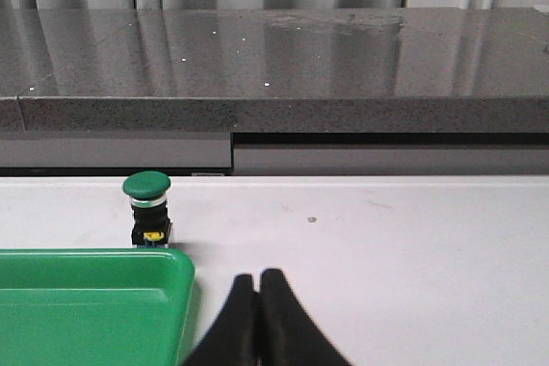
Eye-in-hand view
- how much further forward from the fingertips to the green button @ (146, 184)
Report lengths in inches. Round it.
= 10
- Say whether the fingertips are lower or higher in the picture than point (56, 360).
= higher
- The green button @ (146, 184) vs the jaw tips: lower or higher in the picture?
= higher
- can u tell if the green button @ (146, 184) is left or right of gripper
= left
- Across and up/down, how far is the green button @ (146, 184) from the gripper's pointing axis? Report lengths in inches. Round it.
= left 4 and down 3
